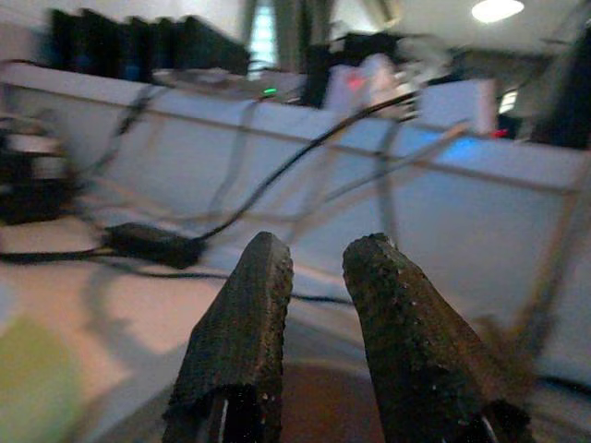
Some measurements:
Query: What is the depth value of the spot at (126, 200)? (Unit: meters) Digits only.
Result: 0.572
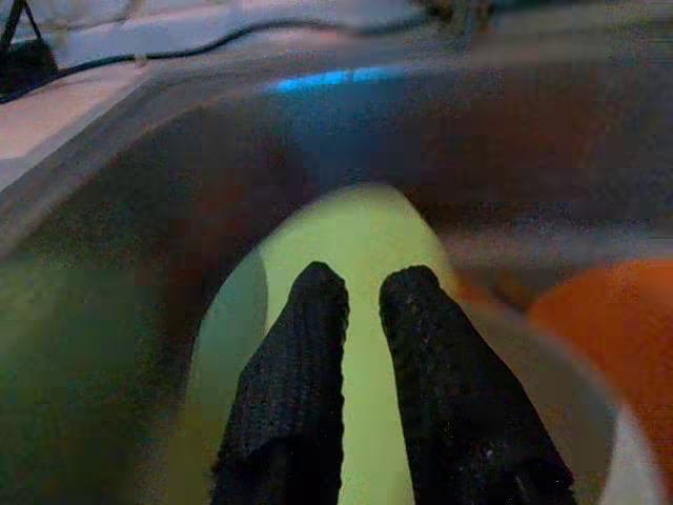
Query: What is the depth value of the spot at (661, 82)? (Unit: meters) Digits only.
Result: 0.281
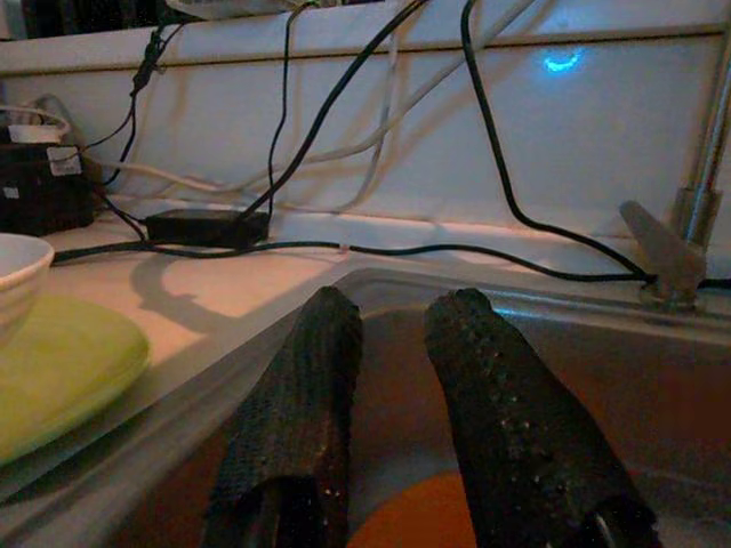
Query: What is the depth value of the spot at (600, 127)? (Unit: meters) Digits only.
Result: 0.372
